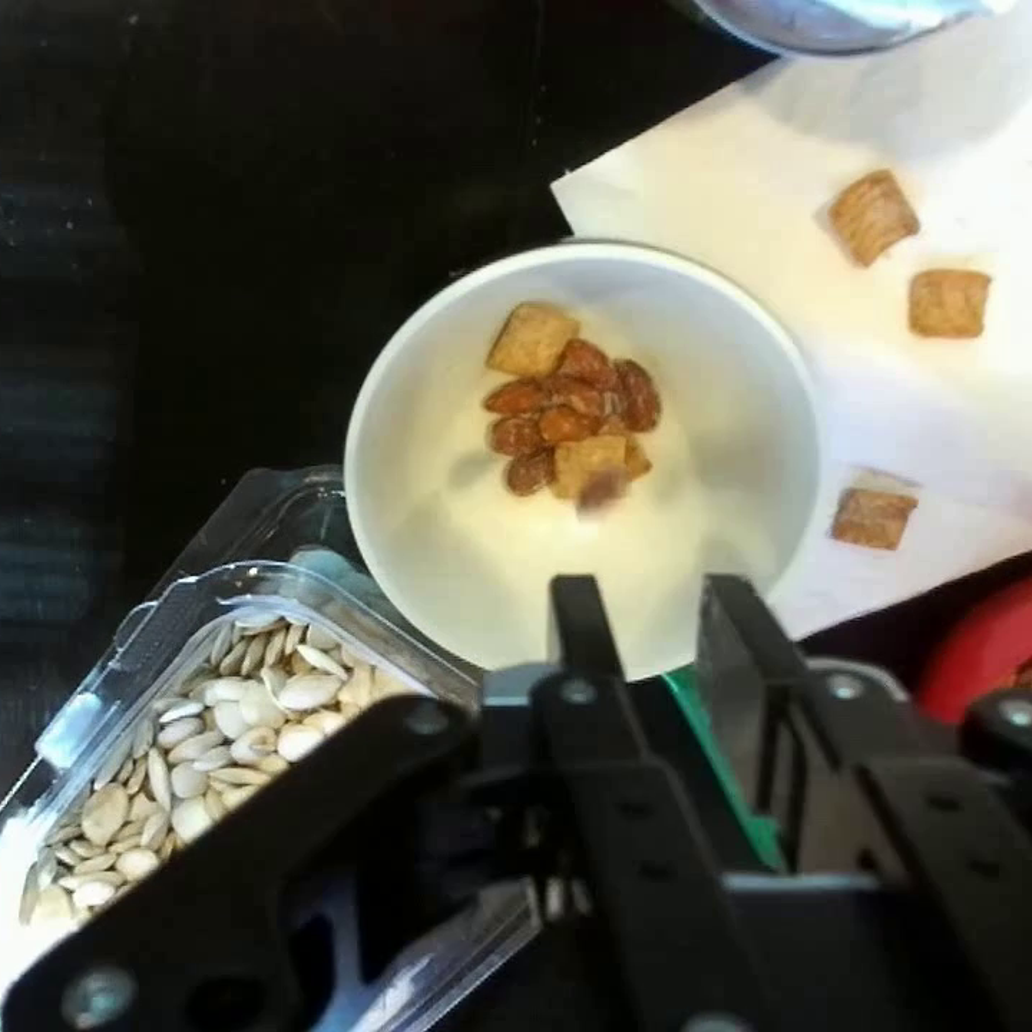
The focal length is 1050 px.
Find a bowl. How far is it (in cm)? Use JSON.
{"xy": [518, 561], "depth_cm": 30.4}
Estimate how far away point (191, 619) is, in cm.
27.0
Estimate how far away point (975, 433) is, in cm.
30.4
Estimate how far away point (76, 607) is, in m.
0.346
